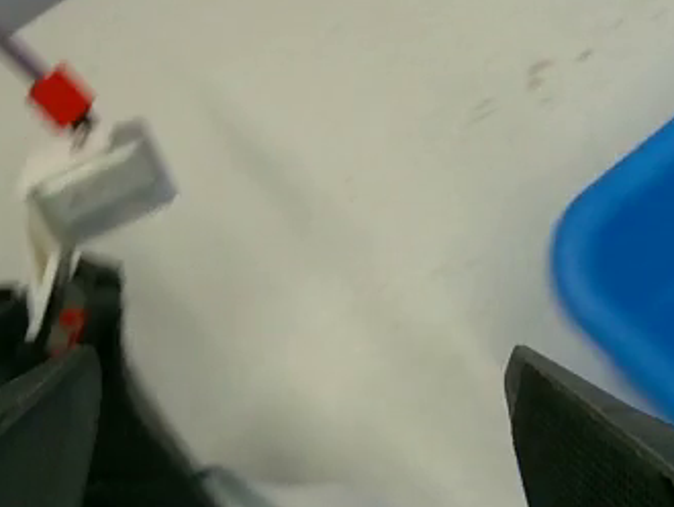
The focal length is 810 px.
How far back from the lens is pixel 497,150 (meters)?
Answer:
The distance from the camera to pixel 497,150 is 0.489 meters.
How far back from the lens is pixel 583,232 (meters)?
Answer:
The distance from the camera to pixel 583,232 is 0.324 meters.
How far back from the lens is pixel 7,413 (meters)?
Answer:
The distance from the camera to pixel 7,413 is 0.105 meters.
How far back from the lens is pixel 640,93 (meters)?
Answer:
The distance from the camera to pixel 640,93 is 0.487 meters.
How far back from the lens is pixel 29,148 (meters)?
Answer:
The distance from the camera to pixel 29,148 is 0.561 meters.
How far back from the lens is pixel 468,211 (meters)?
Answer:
The distance from the camera to pixel 468,211 is 0.475 meters.
